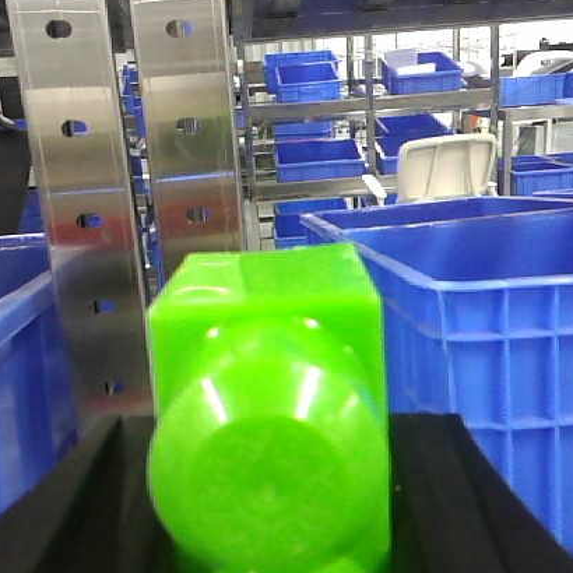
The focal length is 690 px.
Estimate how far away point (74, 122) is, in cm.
35.1
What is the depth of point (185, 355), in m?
0.093
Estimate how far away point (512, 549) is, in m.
0.079
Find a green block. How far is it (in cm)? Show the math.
Position in the image: (269, 454)
Opposite edges: (155, 440), (387, 436)
Size in the image = √((387 - 155)² + (440 - 436)²) = 232 px
Physical size ≈ 2.9 cm
Distance = focal length · physical size / size in the image = 690 · 2.9 / 232 = 8.6 cm
